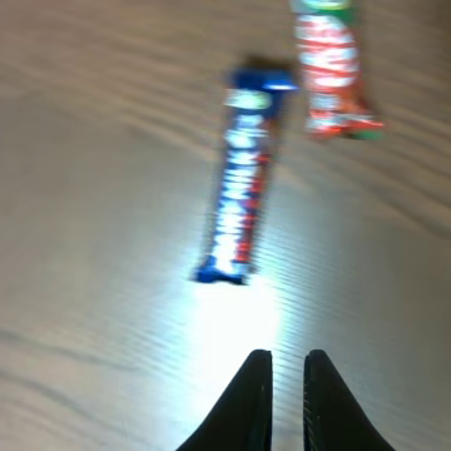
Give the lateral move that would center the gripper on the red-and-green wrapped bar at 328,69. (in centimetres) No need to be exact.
right: 3 cm
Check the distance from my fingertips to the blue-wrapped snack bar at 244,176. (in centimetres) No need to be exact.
roughly 18 cm
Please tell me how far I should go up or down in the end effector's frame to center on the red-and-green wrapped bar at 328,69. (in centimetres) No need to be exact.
up: 5 cm
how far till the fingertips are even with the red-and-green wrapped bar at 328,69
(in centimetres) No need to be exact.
roughly 19 cm
